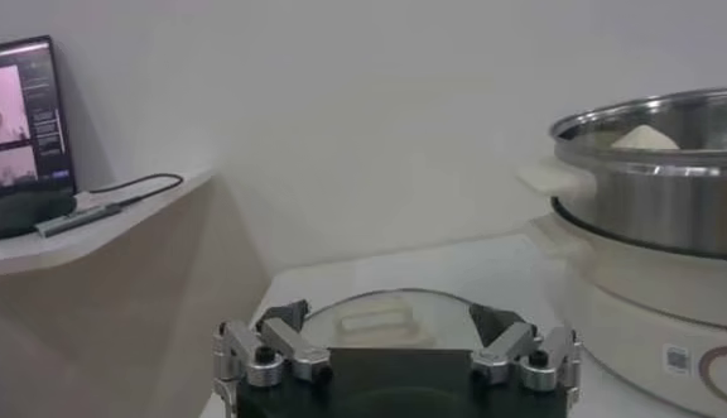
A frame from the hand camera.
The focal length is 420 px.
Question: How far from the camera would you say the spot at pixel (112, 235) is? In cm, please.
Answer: 46 centimetres or so.

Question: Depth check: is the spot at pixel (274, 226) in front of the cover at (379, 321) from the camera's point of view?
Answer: nope

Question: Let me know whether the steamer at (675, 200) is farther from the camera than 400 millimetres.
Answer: nope

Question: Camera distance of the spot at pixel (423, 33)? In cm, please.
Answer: I'd estimate 64 centimetres.

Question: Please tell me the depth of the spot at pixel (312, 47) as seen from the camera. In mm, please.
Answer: It's about 663 millimetres away.

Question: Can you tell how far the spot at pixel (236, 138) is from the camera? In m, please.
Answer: Around 0.71 metres.

